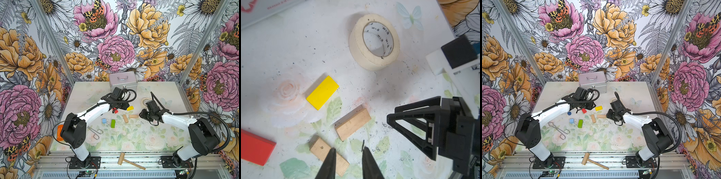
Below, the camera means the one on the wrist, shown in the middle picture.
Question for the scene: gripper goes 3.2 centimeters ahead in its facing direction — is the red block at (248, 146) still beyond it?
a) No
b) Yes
b)

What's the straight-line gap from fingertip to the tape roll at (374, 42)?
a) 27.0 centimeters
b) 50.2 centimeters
a)

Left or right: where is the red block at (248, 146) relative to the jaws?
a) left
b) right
a)

